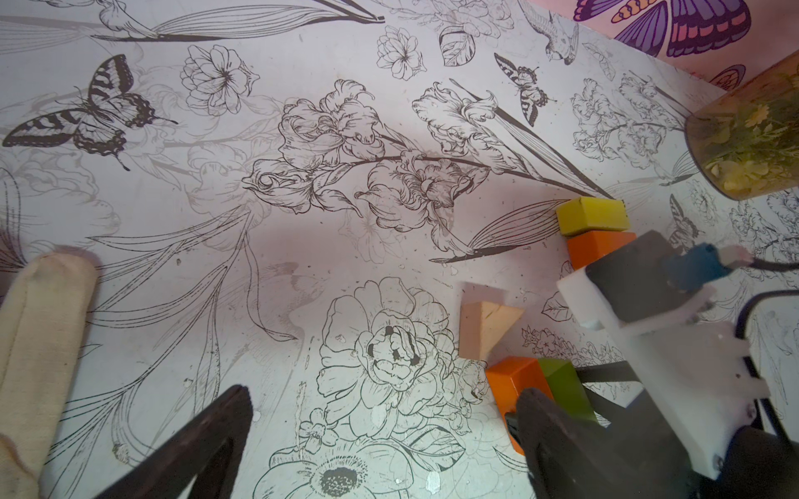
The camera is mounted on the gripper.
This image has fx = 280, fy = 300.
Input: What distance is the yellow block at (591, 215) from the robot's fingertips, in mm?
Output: roughly 278 mm
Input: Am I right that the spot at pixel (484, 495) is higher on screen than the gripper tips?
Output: no
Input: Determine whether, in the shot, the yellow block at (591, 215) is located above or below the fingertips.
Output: above
